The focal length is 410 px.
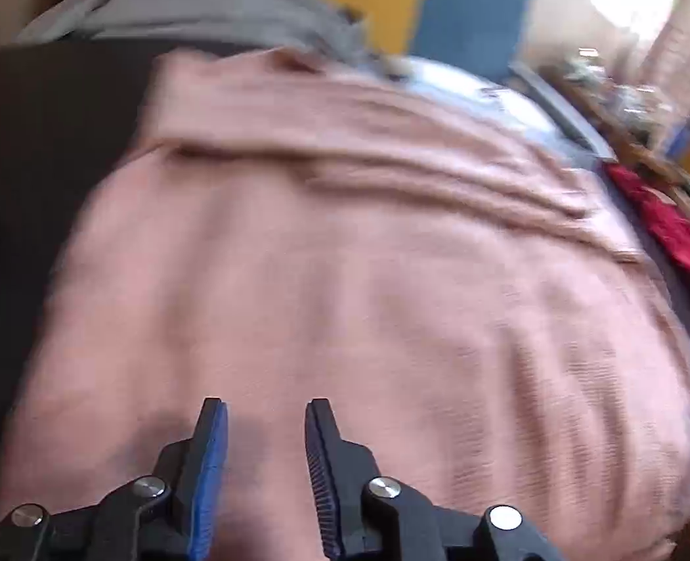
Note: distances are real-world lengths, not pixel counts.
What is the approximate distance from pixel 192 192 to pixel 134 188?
0.030m

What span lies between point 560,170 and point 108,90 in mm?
423

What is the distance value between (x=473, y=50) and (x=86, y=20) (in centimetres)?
97.6

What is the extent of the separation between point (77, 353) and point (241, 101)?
0.210 metres

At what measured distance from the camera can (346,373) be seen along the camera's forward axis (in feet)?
0.496

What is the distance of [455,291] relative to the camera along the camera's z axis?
20.4 cm

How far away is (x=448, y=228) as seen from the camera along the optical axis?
0.237 m

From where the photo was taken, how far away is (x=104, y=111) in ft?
0.851

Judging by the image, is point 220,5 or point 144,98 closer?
point 144,98

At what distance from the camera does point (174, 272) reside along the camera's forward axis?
0.512 feet

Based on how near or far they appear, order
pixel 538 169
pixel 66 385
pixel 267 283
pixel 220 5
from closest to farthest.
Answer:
pixel 66 385 → pixel 267 283 → pixel 538 169 → pixel 220 5

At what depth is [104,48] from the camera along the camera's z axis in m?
0.330

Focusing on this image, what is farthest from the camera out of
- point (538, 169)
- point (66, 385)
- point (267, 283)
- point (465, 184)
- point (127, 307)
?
point (538, 169)

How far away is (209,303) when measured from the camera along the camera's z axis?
152 millimetres

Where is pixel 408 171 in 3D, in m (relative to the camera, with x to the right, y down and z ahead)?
(0.042, -0.069, 0.249)

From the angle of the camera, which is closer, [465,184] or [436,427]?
[436,427]

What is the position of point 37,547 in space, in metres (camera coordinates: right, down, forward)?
(-0.053, 0.049, 0.045)

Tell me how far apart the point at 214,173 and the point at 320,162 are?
0.063 meters

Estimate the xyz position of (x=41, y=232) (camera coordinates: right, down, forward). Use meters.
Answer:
(-0.167, -0.030, 0.178)

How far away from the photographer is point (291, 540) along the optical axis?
0.103m

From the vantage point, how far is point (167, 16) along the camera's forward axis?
22.12 inches

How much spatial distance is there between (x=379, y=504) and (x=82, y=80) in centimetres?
39.7
